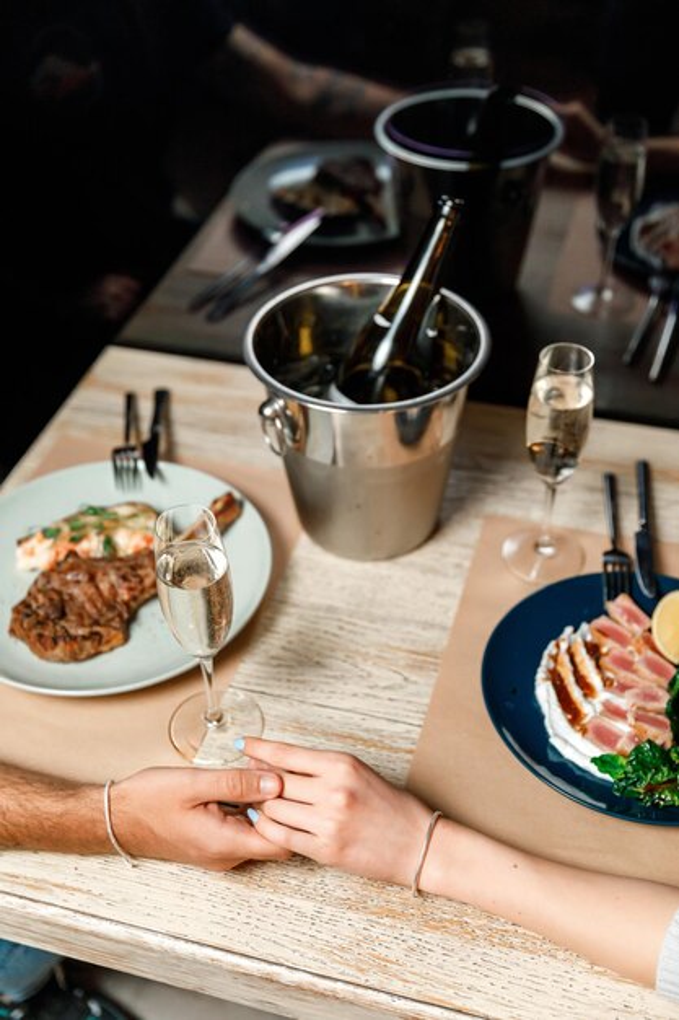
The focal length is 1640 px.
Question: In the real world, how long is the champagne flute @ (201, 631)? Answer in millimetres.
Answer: 193 millimetres

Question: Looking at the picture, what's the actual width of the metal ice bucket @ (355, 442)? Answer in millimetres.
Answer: 191 millimetres

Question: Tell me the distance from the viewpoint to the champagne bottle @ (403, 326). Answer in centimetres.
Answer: 142.3 centimetres

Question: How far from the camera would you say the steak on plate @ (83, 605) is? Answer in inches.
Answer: 54.0 inches

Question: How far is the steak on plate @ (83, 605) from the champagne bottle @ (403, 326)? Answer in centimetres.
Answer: 36.3 centimetres

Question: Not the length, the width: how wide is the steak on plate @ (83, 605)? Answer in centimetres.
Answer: 8.3 centimetres

